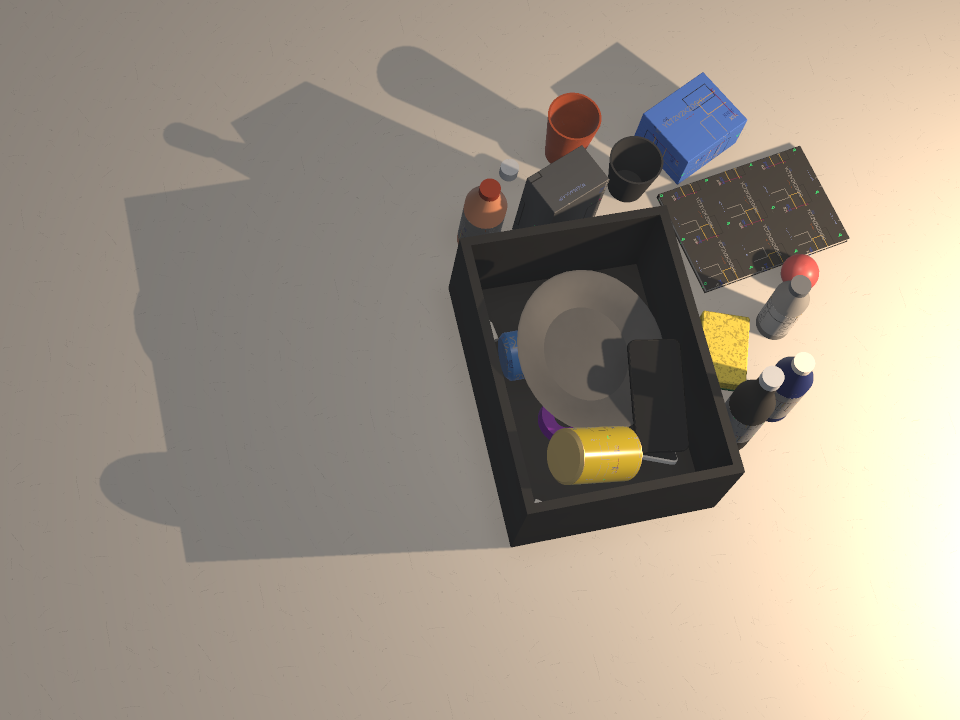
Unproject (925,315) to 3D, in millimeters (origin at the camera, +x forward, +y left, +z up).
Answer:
(2464, -675, 67)

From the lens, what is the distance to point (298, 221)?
7.891 feet

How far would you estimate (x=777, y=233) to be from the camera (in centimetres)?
247.3

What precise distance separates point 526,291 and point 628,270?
0.525 feet

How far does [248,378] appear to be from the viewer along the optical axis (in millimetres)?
2308

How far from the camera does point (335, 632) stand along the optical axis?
219.2 cm

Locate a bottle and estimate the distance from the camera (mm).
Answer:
(483, 210), 2294 mm

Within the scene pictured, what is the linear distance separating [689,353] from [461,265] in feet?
1.115

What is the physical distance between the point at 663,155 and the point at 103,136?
0.842 metres

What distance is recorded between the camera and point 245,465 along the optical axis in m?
2.262

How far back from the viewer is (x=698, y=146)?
2.441m

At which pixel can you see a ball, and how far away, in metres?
(800, 268), 2.407 metres

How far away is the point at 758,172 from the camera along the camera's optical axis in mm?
2508

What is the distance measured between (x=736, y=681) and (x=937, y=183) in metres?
0.867

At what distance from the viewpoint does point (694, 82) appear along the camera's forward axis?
8.139ft

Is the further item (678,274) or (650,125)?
(650,125)

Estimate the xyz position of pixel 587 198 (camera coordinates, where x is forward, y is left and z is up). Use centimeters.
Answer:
(231.0, -15.3, 22.9)

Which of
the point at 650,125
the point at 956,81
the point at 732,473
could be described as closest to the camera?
the point at 732,473

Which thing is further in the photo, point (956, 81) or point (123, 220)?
point (956, 81)
